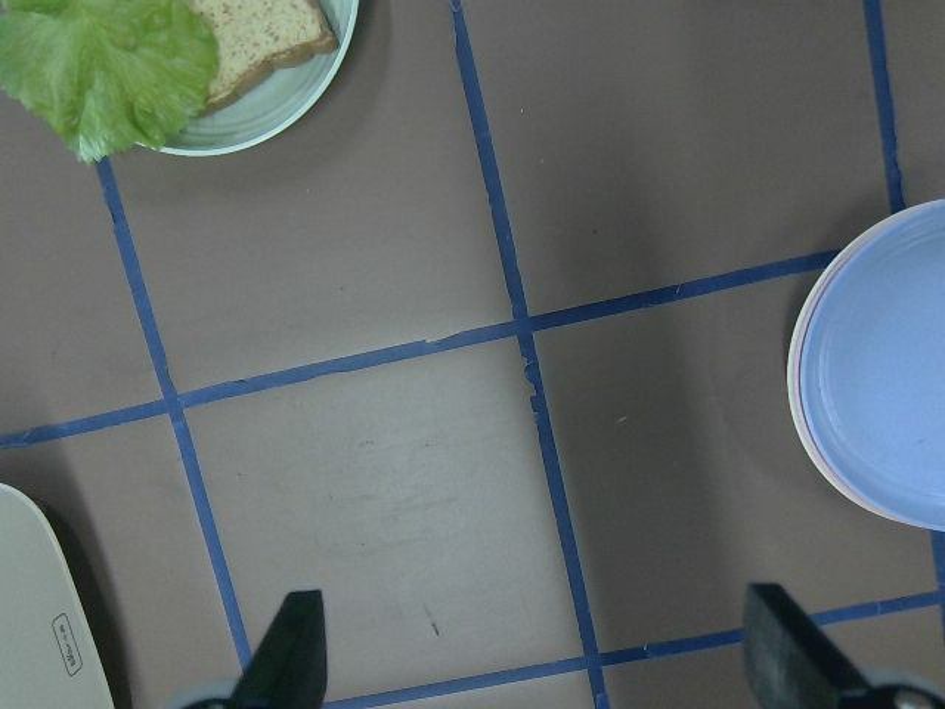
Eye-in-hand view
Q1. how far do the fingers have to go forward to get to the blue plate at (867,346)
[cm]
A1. Looks like 27.7cm.

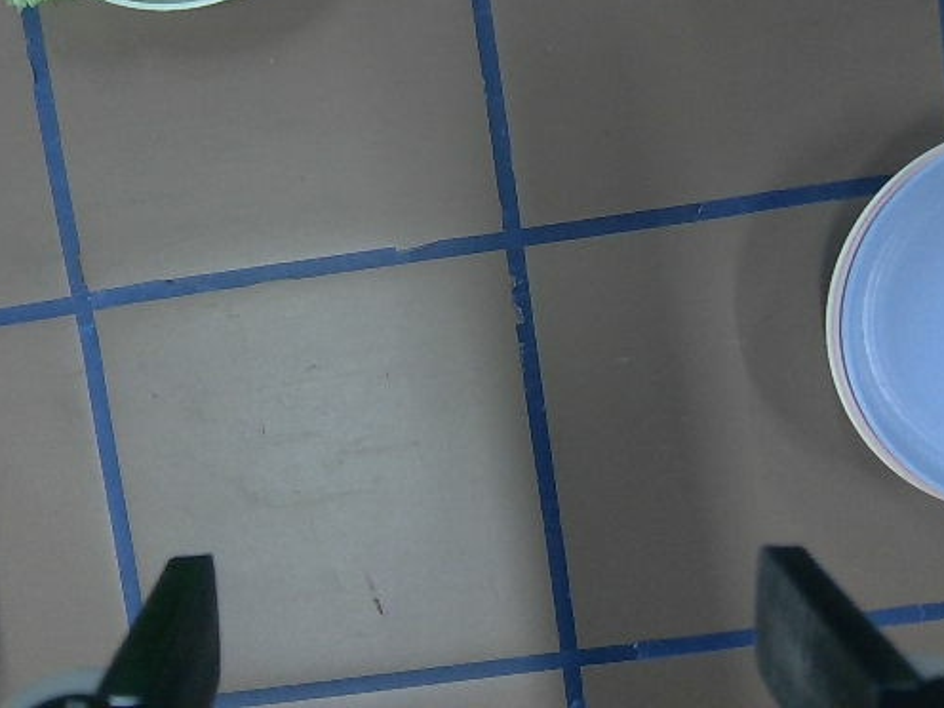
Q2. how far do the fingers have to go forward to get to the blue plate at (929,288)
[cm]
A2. Looks like 31.1cm.

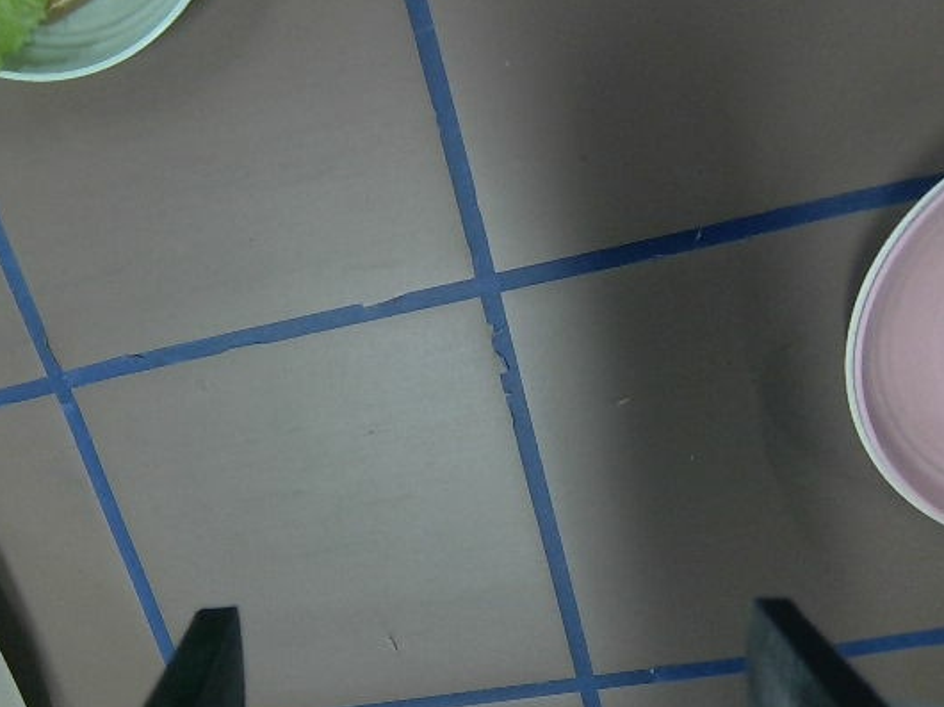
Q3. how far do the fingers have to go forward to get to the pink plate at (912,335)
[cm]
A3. Looks like 22.1cm.

